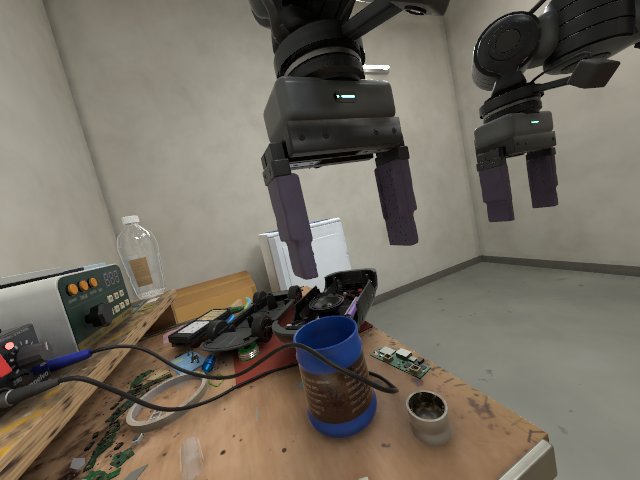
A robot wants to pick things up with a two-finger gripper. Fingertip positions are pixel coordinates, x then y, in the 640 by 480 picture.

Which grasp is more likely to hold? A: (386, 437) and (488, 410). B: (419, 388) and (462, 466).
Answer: B

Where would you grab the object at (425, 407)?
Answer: [[410, 385], [449, 477]]

